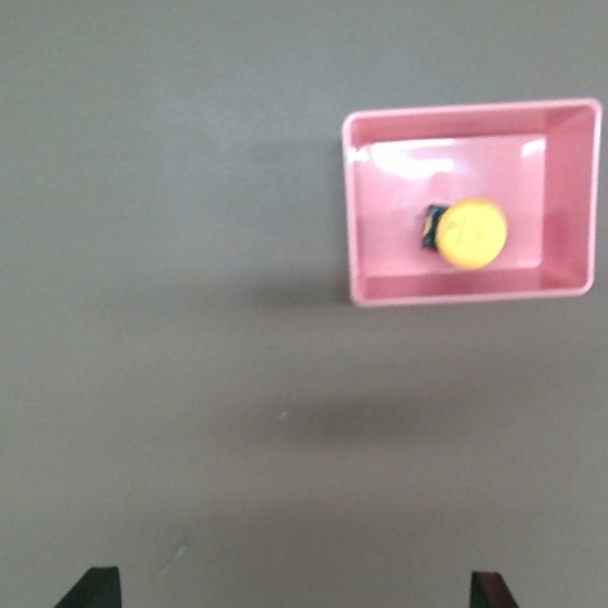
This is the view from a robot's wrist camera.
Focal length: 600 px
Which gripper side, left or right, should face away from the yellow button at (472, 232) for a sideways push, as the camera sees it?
Left
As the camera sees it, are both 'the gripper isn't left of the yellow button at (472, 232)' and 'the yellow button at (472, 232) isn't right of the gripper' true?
No
